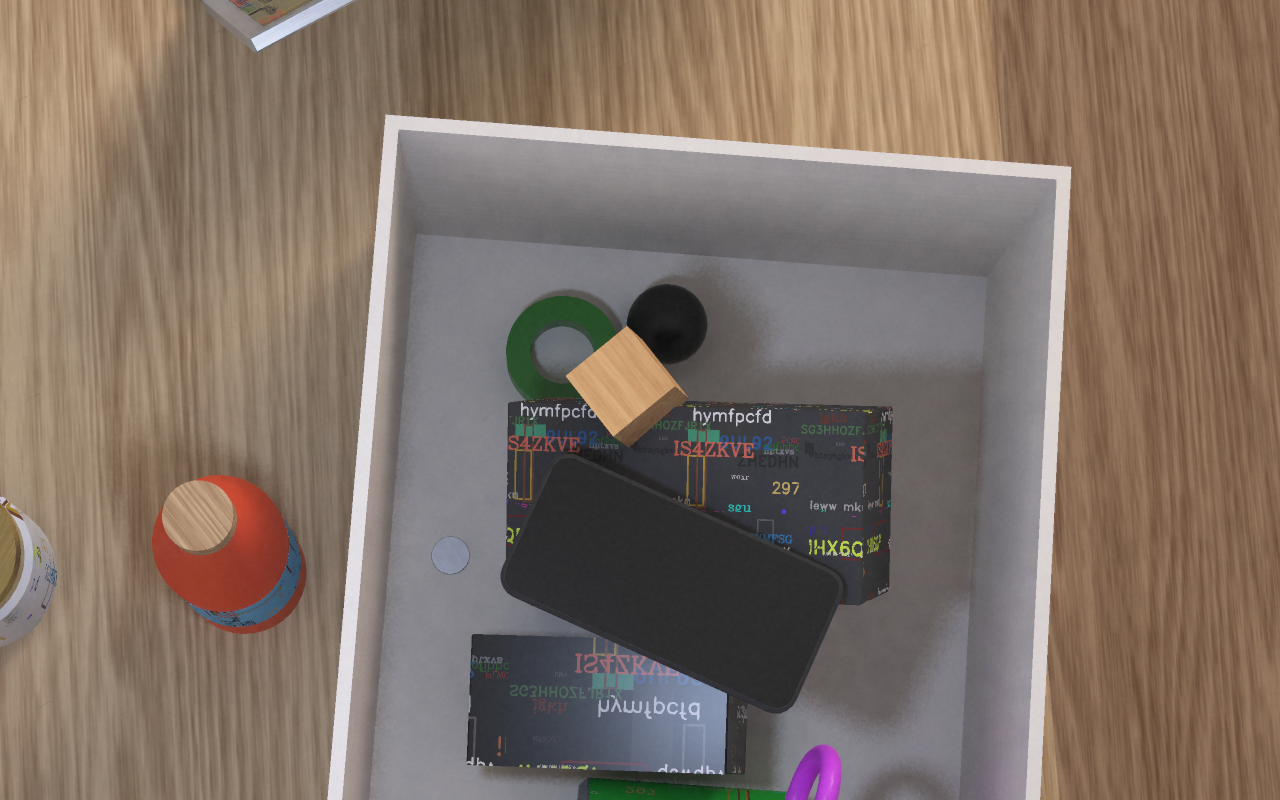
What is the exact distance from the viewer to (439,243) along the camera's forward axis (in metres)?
1.61

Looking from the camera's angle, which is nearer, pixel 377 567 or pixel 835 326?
pixel 377 567

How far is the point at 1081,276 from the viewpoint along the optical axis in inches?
96.77

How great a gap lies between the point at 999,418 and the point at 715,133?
0.716 ft

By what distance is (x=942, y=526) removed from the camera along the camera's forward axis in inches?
62.79

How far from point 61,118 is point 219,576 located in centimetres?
31.6

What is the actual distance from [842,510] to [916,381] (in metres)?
0.19

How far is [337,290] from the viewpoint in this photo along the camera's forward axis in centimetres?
160.6

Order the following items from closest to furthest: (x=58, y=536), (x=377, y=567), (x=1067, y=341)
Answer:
(x=377, y=567) < (x=58, y=536) < (x=1067, y=341)

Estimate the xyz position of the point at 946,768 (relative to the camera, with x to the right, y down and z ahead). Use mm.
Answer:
(150, 181, 1576)

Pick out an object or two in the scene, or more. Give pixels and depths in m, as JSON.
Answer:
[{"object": "block", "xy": [626, 386], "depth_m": 1.429}, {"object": "box", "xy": [595, 709], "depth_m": 1.492}]

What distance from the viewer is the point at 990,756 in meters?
1.48

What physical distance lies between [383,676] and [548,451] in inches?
6.81

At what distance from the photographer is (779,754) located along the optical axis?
1.57m

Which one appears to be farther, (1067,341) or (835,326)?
(1067,341)

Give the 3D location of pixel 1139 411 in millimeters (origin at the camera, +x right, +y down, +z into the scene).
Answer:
(380, 9, 2443)

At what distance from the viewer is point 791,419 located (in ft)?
4.72

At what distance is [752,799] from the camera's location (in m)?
1.51
